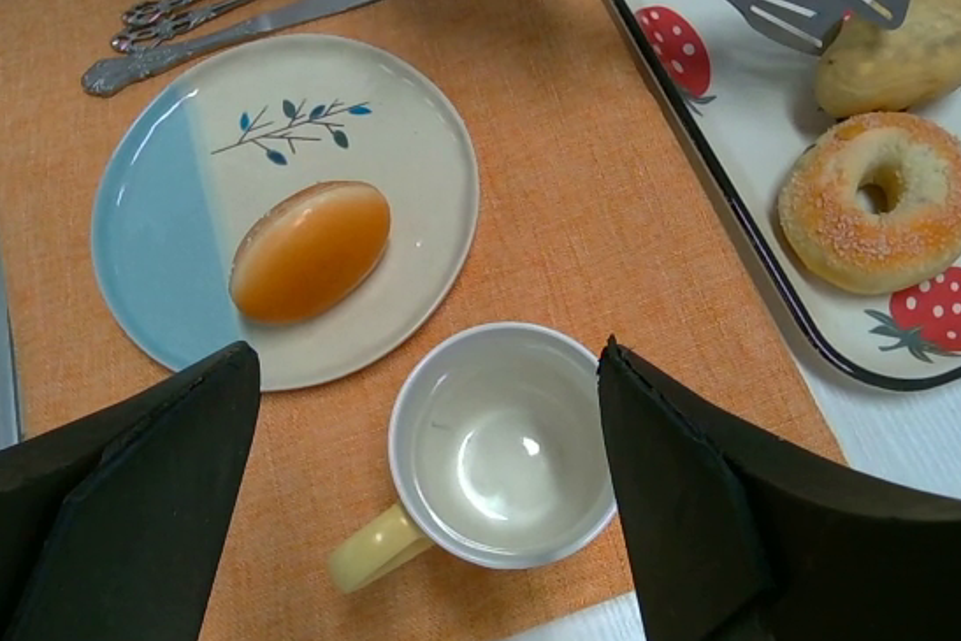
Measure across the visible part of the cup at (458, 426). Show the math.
Physical size ≈ 7.3 cm
Opposite edges: (447, 339), (476, 564)
Apparent size = √((476 − 447)² + (564 − 339)²) = 227 px
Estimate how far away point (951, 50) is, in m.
0.343
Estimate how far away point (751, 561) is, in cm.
7.7
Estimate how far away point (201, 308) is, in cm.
35.3
